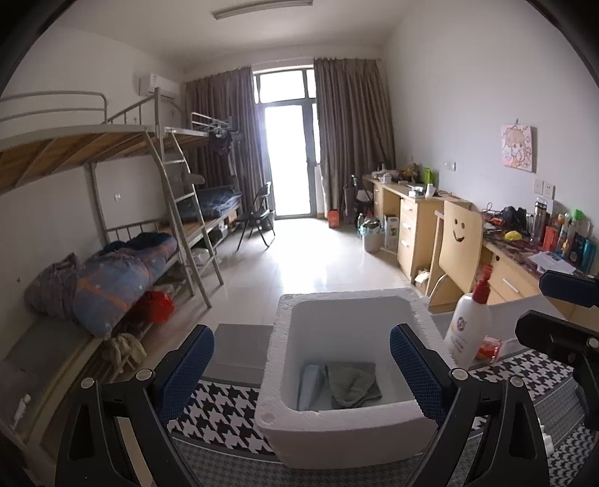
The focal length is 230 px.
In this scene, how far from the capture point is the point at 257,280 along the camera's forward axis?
2.117 meters

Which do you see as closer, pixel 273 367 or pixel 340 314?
pixel 273 367

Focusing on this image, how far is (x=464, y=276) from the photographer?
97.3cm

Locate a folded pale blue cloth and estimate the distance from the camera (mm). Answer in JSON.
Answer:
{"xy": [310, 386], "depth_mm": 268}

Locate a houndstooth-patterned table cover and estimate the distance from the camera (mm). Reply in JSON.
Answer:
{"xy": [224, 412], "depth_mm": 280}

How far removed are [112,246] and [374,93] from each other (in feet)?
12.907

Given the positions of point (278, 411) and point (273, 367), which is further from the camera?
point (273, 367)

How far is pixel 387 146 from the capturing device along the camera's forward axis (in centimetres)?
307.9

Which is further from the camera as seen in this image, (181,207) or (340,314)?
(181,207)

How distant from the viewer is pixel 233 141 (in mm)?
2861

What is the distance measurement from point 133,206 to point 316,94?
2.969m

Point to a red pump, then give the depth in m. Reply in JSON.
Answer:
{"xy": [467, 330], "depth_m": 0.254}

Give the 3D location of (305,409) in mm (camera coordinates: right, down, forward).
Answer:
(5, 180, 238)

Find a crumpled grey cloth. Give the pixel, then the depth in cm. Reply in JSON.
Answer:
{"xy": [354, 386], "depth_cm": 26.4}

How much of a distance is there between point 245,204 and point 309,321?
3.432 m

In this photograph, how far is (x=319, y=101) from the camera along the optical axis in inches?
112.36

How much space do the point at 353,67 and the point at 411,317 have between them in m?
3.916

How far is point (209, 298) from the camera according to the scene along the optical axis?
73.75 inches

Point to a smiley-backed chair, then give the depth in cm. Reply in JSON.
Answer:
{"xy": [456, 239], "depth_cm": 101.4}

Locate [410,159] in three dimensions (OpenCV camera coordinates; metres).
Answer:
(1.443, -1.331, 2.588)

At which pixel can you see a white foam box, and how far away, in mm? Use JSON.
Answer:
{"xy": [374, 430], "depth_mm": 126}

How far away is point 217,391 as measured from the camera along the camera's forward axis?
315 mm

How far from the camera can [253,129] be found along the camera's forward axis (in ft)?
9.956
